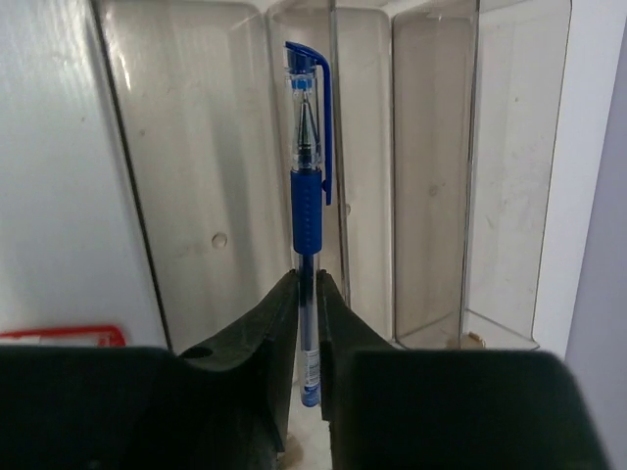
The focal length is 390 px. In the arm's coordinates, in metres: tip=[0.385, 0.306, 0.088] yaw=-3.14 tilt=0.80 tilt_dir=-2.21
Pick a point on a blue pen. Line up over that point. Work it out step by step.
Blue pen: at (309, 195)
Going straight down, the gripper lands at: (242, 238)
Error right in the image ≈ -0.006 m, ignoring height (the point only appears right of the landing spot because of the viewpoint)
Error up in the image ≈ 0.036 m
Image right, in the arm's axes = (cos(yaw), sin(yaw)) = (cos(-3.14), sin(-3.14)) = (-1.000, -0.002)
Image up, in the arm's axes = (-sin(yaw), cos(yaw)) = (0.002, -1.000)
Move = error right × image right + error up × image up = -0.006 × (-1.000, -0.002) + 0.036 × (0.002, -1.000) = (0.006, -0.036) m
Target = tip + move = (0.385, 0.306) + (0.006, -0.036) = (0.391, 0.270) m
Distance to move = √(0.006² + (-0.036)²) = 0.036 m
Lined up already (within 0.02 m)? 0.036 ≥ 0.02, so no
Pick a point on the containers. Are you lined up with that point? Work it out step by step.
Containers: at (176, 147)
Going straight down, the gripper lands at: (242, 238)
Error right in the image ≈ -0.031 m
Error up in the image ≈ 0.049 m
Image right, in the arm's axes = (cos(yaw), sin(yaw)) = (cos(-3.14), sin(-3.14)) = (-1.000, -0.002)
Image up, in the arm's axes = (-sin(yaw), cos(yaw)) = (0.002, -1.000)
Move = error right × image right + error up × image up = -0.031 × (-1.000, -0.002) + 0.049 × (0.002, -1.000) = (0.031, -0.049) m
Target = tip + move = (0.385, 0.306) + (0.031, -0.049) = (0.416, 0.257) m
Distance to move = √(0.031² + (-0.049)²) = 0.058 m
Lined up (within 0.02 m)? 0.058 ≥ 0.02, so no
